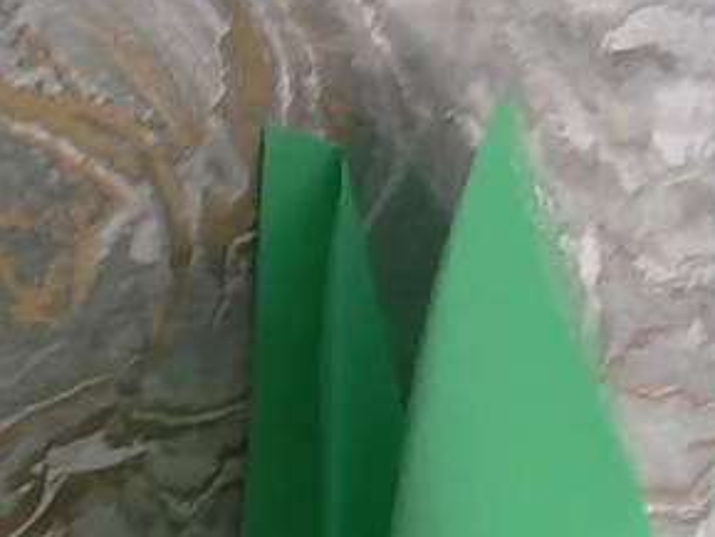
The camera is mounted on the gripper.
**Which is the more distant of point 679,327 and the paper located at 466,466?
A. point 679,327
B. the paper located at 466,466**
A

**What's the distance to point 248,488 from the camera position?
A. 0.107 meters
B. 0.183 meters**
A

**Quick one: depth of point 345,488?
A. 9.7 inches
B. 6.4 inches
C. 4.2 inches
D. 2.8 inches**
C

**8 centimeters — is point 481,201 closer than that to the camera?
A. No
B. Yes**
A

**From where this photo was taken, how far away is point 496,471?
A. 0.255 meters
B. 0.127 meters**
B

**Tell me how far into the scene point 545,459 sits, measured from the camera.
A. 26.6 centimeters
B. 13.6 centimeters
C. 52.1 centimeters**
B

